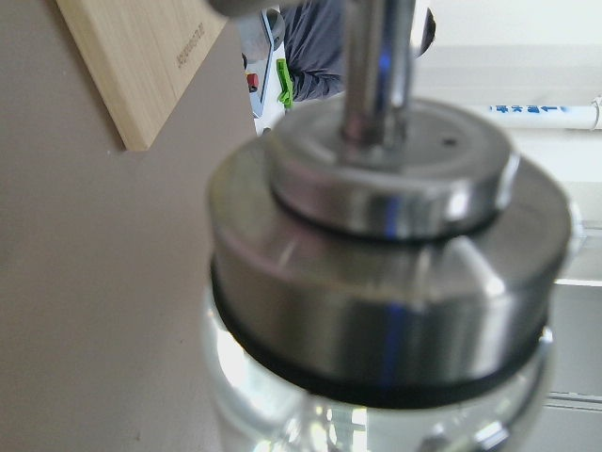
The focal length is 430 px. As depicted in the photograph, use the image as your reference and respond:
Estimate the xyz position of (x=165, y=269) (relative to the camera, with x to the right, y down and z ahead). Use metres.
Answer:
(-0.122, 0.040, 0.386)

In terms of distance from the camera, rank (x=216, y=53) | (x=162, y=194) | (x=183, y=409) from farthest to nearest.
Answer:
(x=216, y=53) > (x=183, y=409) > (x=162, y=194)

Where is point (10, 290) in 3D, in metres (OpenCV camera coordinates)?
(-0.149, 0.034, 0.221)

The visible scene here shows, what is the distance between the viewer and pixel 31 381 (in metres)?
0.237

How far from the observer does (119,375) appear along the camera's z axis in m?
0.323

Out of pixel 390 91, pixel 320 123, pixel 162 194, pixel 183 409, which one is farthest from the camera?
pixel 183 409

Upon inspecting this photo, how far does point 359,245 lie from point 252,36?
70.2 cm

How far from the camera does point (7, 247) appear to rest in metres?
0.219

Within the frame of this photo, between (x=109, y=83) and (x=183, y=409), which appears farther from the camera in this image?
(x=183, y=409)

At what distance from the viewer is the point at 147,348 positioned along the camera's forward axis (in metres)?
0.360

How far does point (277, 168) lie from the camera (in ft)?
1.036

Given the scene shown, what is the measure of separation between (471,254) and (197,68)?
28.1cm

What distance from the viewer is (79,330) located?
27.5cm

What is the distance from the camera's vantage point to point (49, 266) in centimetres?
24.7

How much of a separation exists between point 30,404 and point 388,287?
8.20 inches

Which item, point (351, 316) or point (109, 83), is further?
point (109, 83)

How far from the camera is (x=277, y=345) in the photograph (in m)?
0.269

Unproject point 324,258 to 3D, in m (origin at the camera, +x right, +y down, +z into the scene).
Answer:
(0.014, 0.021, 0.265)

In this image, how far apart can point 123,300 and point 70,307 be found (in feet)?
0.189

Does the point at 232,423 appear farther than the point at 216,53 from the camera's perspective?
No

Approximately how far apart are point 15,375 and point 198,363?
255 millimetres

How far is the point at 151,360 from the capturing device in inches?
14.57

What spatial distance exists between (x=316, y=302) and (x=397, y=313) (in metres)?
0.046
